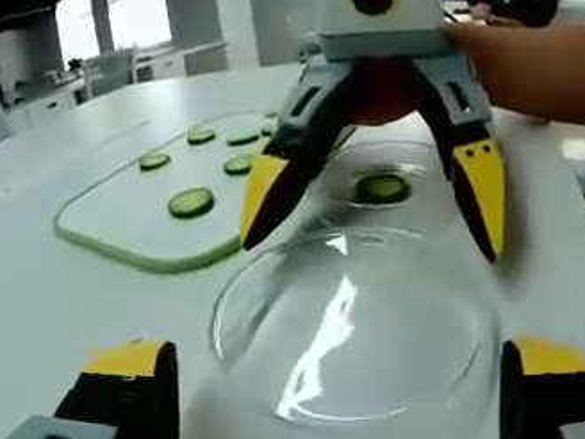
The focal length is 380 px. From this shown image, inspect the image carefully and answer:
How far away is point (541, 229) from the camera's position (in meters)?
0.175

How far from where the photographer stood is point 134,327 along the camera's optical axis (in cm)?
16.9

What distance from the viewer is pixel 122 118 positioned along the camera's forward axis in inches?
25.13

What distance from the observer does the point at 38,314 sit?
181mm

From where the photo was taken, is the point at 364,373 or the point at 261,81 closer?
the point at 364,373

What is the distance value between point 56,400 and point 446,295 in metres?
0.182

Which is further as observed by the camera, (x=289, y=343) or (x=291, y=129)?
(x=291, y=129)

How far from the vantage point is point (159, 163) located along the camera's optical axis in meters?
0.347

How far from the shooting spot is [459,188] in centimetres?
16.2

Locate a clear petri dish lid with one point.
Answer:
(354, 331)

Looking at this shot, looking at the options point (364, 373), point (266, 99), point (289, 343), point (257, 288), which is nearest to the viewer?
point (364, 373)

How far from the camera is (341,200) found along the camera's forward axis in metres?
0.246

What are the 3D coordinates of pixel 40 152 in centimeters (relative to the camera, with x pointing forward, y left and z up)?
(54.5, 44.4, 9.5)

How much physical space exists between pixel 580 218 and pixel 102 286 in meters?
0.281

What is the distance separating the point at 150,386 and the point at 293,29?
5151 millimetres

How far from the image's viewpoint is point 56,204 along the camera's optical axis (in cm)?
32.1

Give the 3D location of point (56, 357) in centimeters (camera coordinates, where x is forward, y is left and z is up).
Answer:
(15.3, 11.9, -7.3)

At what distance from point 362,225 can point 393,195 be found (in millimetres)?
33

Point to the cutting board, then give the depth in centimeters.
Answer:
(140,209), 27.2 centimeters
